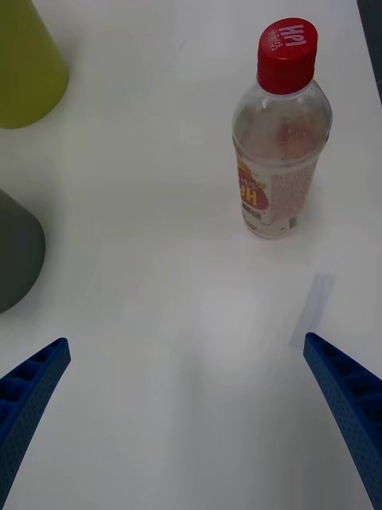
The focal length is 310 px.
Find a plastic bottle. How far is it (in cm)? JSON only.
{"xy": [278, 143], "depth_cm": 20.2}
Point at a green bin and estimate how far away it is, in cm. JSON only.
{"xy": [24, 68], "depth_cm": 41.3}
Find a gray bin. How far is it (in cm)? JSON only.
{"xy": [16, 252], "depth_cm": 35.2}
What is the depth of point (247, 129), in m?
0.205
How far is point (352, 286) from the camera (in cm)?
31.4
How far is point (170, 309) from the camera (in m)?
0.348
